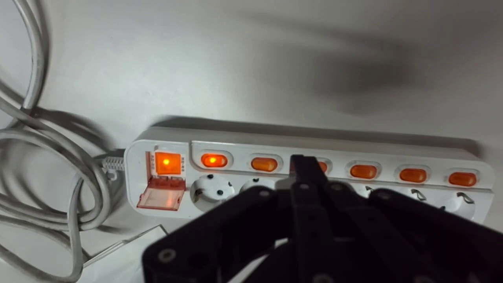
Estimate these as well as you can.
Ignore everything else; how wide is the large square switch at [168, 163]? [mm] about 23 millimeters
